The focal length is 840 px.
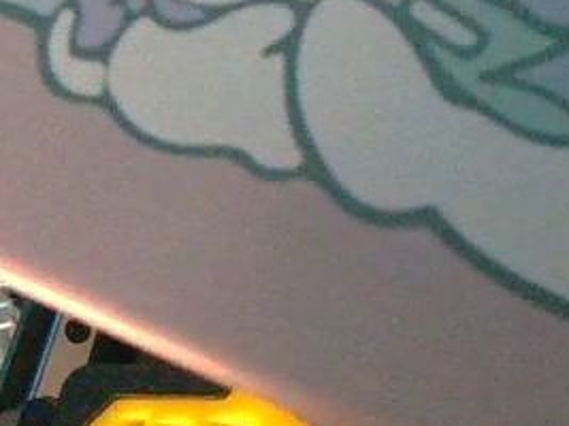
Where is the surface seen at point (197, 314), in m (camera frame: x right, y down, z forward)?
(-0.006, 0.007, 0.062)

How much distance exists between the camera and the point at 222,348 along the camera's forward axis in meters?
0.061

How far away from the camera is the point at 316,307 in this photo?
59 millimetres

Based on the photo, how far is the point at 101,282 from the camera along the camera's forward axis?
0.064 metres

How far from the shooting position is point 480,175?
56mm

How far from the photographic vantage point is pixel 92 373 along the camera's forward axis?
16.4cm

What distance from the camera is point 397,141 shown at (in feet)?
0.190

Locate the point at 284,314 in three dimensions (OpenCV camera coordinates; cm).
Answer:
(0.0, 0.7, 6.0)

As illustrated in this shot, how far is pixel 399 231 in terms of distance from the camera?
2.25 inches

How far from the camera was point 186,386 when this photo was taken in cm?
14.9

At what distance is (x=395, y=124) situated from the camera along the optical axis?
5.8 cm

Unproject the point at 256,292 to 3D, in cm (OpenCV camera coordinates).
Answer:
(-0.2, 0.6, 6.1)
